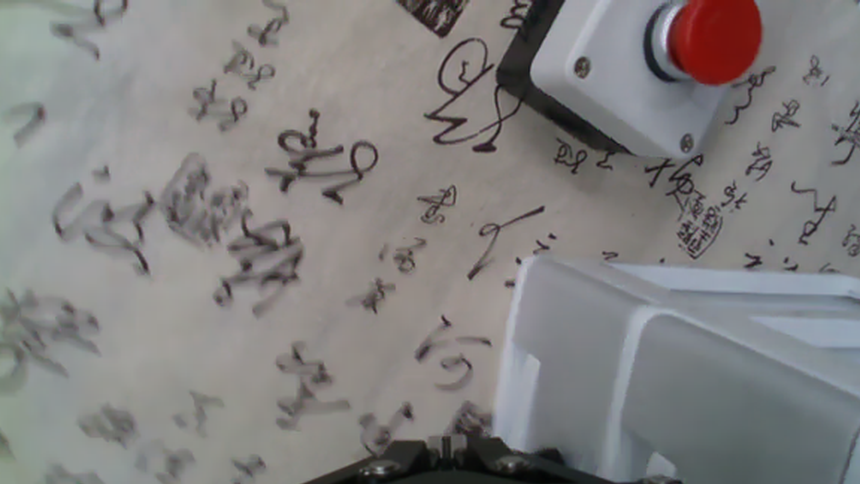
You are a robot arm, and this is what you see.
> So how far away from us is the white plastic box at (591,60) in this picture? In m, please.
0.238 m
